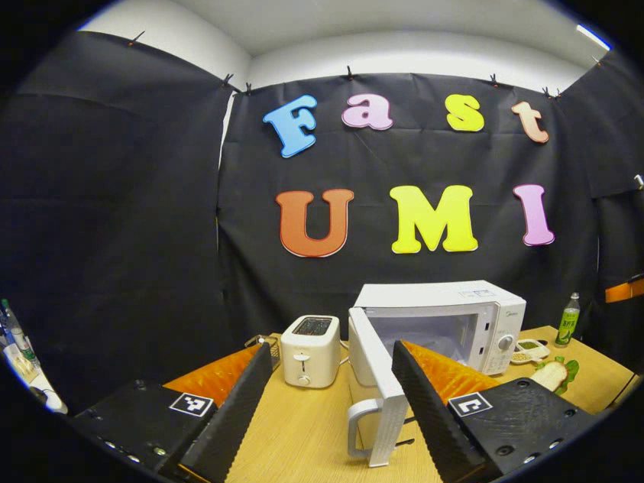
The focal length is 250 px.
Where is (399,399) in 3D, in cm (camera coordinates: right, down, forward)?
(6.8, 16.6, 17.3)

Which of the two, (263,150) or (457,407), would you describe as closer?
(457,407)

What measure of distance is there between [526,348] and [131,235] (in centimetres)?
132.0

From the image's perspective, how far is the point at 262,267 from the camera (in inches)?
36.24

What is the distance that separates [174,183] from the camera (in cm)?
74.9

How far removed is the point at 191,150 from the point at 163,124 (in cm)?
17.9

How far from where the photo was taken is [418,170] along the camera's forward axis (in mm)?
848

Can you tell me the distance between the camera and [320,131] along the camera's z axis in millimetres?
934

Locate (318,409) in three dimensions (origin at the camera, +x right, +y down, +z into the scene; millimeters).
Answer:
(-16, 404, 405)

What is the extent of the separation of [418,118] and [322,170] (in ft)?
1.61

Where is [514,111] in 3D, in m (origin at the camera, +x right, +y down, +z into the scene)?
(0.900, -0.708, 0.726)

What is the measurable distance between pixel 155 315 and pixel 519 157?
1.57m

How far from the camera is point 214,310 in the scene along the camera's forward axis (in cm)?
86.2

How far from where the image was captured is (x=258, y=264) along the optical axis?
0.92 metres

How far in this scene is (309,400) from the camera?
44.0cm

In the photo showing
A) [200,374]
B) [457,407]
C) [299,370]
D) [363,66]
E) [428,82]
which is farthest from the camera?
[363,66]

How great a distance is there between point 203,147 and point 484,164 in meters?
1.14

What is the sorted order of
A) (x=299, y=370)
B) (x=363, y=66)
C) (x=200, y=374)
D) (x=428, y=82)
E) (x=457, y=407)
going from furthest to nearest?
(x=363, y=66) → (x=428, y=82) → (x=299, y=370) → (x=200, y=374) → (x=457, y=407)

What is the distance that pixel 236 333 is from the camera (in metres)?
0.93

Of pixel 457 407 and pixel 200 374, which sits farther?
pixel 200 374

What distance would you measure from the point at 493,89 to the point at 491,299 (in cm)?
116.8

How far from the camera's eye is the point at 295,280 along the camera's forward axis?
90.5 cm
